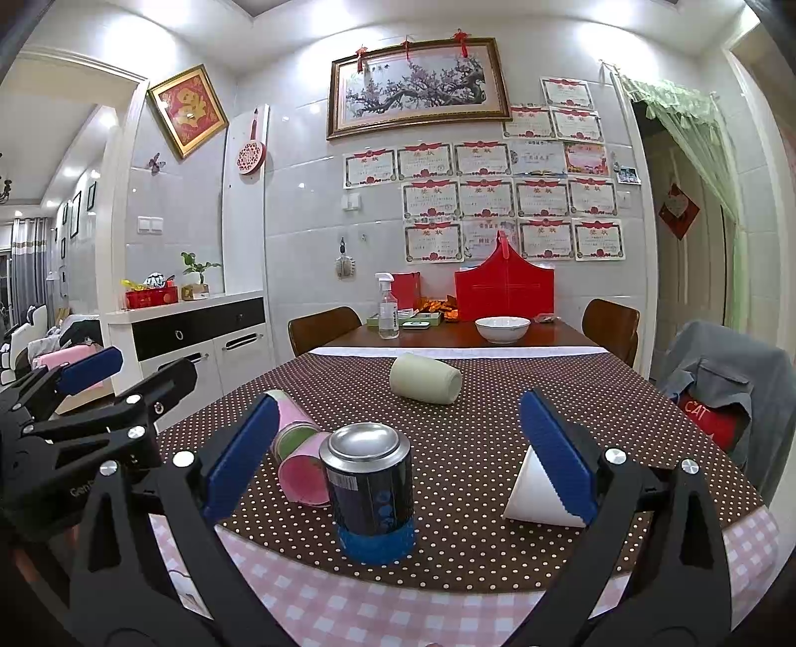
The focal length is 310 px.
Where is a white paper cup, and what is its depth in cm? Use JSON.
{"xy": [535, 493], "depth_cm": 19.6}
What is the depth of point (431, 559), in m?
0.189
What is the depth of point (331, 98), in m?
1.429
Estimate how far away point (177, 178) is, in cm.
128.4
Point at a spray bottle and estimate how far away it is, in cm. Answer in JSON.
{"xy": [388, 309], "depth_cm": 102.2}
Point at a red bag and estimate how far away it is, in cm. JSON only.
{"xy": [504, 291], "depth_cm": 119.3}
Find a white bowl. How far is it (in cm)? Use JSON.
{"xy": [501, 330], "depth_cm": 83.1}
